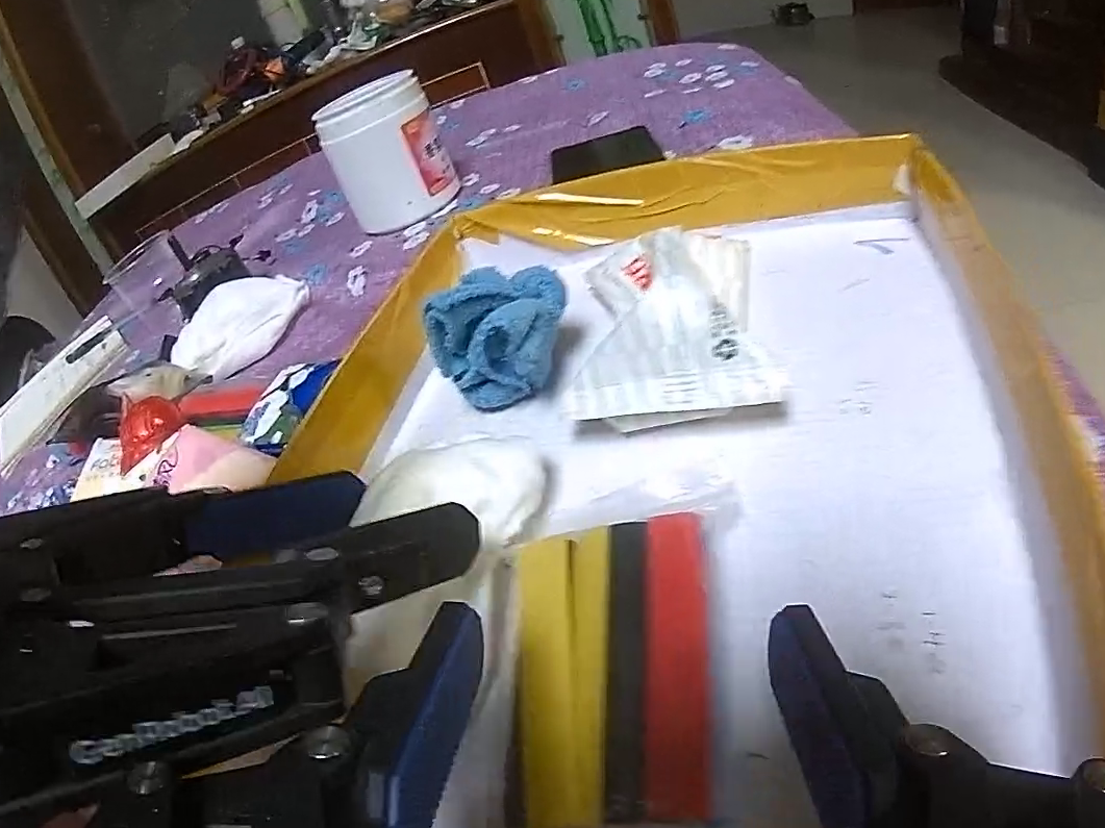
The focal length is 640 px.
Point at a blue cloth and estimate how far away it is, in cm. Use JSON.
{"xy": [500, 334], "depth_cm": 22.0}
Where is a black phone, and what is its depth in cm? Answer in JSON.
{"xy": [609, 152], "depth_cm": 42.5}
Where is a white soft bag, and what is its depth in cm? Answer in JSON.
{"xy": [479, 491], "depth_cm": 18.7}
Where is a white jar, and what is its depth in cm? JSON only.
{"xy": [391, 152], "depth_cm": 40.4}
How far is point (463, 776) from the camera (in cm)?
14.9
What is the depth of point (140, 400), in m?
0.299
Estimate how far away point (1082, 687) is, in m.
0.105
